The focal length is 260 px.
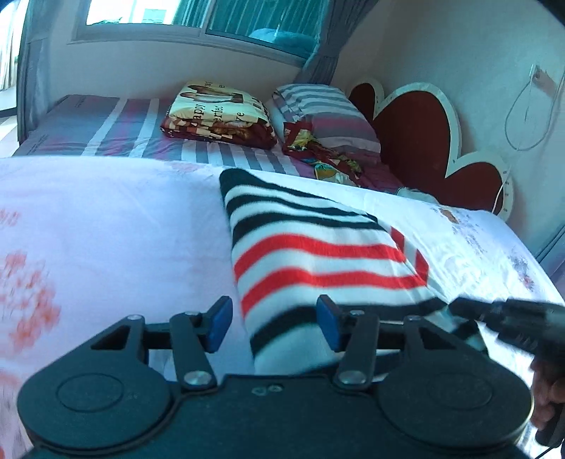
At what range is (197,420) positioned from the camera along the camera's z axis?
47 millimetres

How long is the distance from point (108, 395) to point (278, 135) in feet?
4.498

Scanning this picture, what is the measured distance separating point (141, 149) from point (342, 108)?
1.019 m

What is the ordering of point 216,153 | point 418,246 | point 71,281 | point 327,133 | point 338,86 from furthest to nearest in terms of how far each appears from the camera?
1. point 338,86
2. point 327,133
3. point 216,153
4. point 418,246
5. point 71,281

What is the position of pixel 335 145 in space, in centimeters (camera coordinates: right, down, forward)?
(29.4, -46.7, 120.9)

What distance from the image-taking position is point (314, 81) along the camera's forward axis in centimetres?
155.3

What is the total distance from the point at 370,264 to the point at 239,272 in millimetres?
113

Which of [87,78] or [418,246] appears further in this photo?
[87,78]

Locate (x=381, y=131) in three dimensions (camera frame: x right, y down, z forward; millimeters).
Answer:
(671, -696, 1475)

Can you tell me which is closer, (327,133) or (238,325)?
(238,325)

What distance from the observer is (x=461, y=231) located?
535 millimetres

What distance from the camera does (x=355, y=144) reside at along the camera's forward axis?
1.222 meters

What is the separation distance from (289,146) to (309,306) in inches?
44.54

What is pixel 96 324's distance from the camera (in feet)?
0.502

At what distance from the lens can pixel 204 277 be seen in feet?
0.725

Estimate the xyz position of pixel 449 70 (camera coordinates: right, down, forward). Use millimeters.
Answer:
(998, -980, 1018)

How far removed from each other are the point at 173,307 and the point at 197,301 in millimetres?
21

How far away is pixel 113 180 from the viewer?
0.271 meters

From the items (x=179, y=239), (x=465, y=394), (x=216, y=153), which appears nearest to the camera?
(x=465, y=394)

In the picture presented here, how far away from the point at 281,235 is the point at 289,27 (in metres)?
1.931

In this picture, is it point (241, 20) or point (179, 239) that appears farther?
point (241, 20)

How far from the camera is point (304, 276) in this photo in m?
0.182

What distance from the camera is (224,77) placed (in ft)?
4.589
